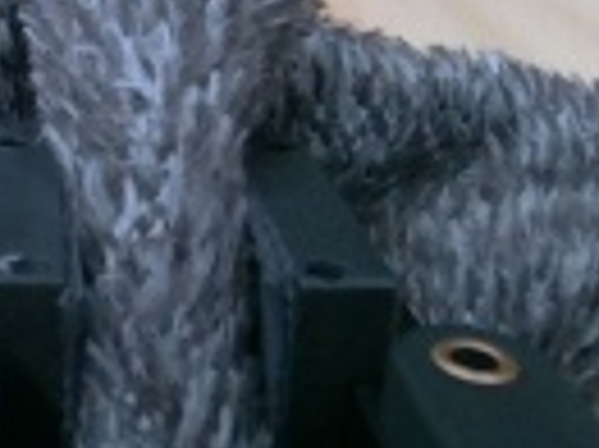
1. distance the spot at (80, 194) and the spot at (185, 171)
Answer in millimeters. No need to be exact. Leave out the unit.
9
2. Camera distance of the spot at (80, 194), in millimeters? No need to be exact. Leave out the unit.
81
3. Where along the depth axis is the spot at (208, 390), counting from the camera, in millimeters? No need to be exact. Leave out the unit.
76
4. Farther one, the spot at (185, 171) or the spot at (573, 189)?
spot at (573, 189)
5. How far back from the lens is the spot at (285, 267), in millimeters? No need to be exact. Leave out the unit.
76
